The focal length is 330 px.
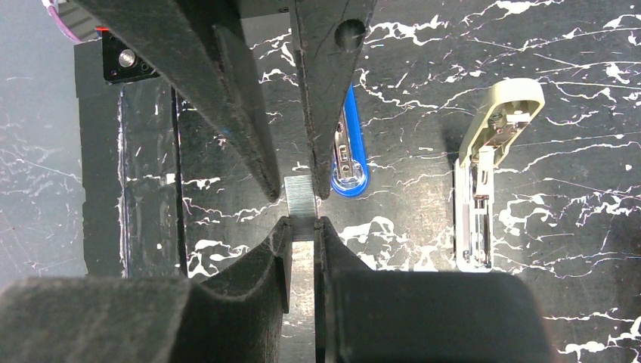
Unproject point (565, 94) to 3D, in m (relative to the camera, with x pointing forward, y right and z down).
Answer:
(0.282, 0.213, -0.079)

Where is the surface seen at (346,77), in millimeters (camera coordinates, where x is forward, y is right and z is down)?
(94, 7, -31)

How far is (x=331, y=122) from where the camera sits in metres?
0.108

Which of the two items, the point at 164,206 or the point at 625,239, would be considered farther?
the point at 164,206

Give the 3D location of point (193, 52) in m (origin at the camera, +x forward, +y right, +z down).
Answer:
(0.081, -0.032, -0.033)

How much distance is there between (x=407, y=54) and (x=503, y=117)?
0.145 m

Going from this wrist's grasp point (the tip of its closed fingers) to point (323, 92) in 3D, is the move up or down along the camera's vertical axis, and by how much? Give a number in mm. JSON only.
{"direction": "up", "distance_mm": 45}

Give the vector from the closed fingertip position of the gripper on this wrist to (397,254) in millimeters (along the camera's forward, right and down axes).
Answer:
(154, 78, 47)

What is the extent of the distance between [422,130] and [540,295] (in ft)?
0.574

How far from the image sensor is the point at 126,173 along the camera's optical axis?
1.194 ft

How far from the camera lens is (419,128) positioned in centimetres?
30.5

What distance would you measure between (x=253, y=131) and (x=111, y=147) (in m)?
0.335

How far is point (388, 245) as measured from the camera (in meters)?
0.305

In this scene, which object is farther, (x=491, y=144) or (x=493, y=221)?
(x=493, y=221)

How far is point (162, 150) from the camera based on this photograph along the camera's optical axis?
0.359m

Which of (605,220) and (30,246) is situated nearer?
(605,220)

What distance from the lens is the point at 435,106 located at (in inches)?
11.94

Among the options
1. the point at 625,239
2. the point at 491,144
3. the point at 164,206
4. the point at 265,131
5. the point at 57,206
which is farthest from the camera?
the point at 57,206

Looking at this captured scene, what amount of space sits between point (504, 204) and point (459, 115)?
0.089 m

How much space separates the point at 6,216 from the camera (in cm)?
39.4

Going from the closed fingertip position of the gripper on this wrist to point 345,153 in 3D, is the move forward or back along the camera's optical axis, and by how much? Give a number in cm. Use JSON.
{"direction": "forward", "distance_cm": 14.1}

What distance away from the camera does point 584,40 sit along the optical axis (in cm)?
28.2

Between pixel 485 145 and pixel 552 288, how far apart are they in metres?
0.146

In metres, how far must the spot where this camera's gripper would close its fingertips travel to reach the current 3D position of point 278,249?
0.048

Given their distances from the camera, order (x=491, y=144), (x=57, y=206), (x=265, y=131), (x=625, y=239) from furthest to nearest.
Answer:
(x=57, y=206) → (x=625, y=239) → (x=491, y=144) → (x=265, y=131)

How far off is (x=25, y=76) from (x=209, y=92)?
46.3cm

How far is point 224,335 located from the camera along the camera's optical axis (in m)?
0.046
